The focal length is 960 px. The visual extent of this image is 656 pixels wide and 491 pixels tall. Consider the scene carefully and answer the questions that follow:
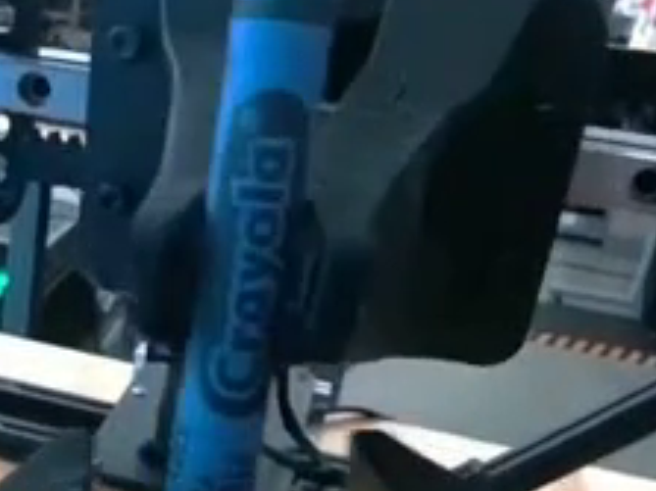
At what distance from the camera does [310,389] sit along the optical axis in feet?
2.35

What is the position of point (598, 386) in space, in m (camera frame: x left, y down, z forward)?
(-0.875, 0.475, 3.352)

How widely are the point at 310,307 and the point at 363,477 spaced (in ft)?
0.06

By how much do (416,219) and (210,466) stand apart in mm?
51

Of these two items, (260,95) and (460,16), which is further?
(460,16)

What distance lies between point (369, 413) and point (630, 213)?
0.61 meters

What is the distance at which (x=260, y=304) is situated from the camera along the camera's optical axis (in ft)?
0.28

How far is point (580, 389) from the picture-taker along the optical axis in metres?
3.29

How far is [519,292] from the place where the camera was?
149 millimetres

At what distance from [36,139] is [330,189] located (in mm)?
90

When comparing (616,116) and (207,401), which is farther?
(616,116)

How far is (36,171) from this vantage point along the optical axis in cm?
17.2

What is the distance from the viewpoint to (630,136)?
0.16 meters

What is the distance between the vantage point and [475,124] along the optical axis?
138mm

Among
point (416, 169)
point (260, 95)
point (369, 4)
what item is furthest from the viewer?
point (369, 4)

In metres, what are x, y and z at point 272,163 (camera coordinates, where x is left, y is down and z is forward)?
(0.005, -0.007, 0.085)

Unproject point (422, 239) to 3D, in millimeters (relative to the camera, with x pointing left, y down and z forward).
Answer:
(-13, -1, 141)

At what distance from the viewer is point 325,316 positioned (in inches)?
3.81

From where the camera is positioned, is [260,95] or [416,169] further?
[416,169]

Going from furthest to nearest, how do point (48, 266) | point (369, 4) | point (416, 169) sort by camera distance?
point (48, 266) > point (369, 4) > point (416, 169)

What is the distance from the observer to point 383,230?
0.11 meters

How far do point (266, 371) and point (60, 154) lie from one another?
0.316 feet
